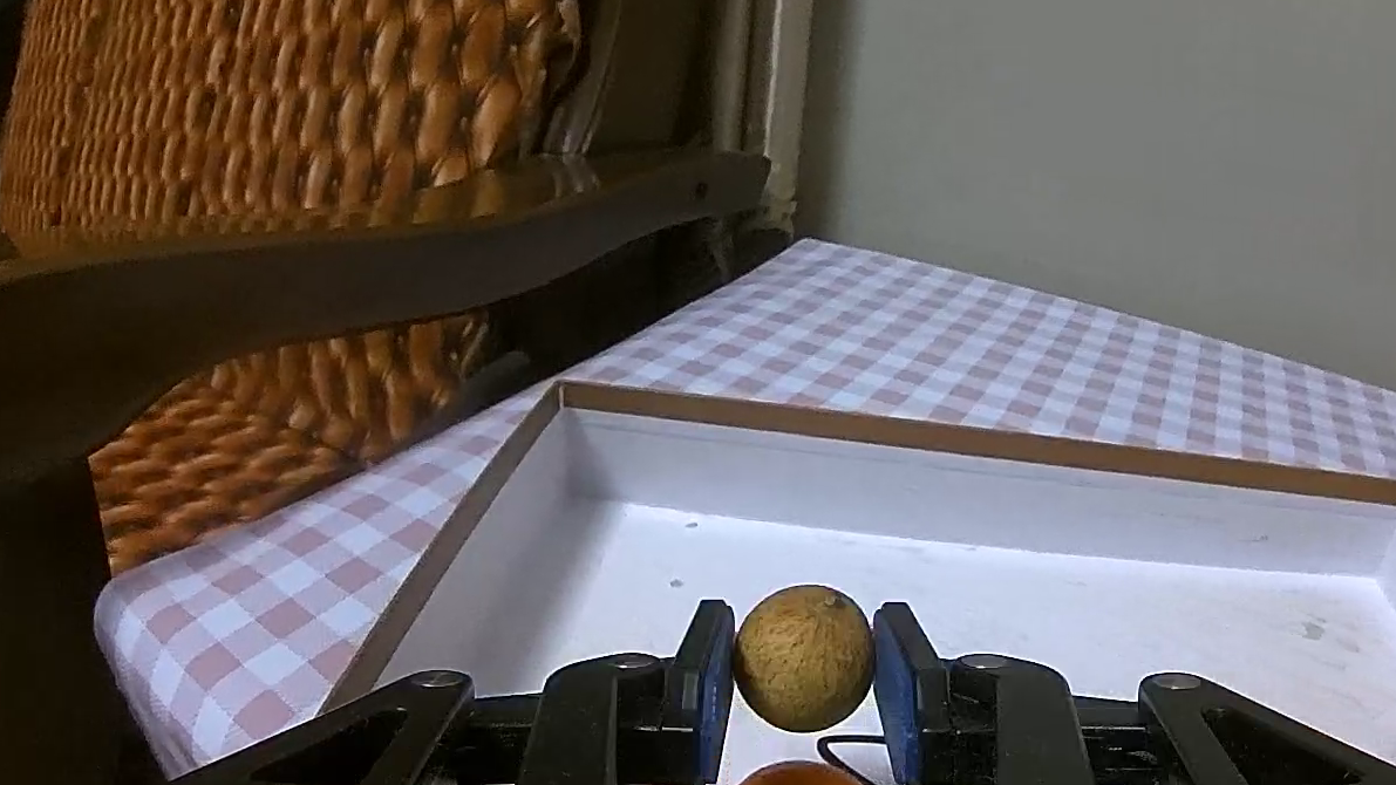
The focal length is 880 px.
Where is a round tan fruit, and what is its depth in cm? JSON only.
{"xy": [802, 647], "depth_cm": 13.3}
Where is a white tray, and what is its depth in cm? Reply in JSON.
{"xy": [1303, 588], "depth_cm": 28.8}
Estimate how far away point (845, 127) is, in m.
0.67
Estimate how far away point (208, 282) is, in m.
0.26
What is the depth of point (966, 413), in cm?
41.0
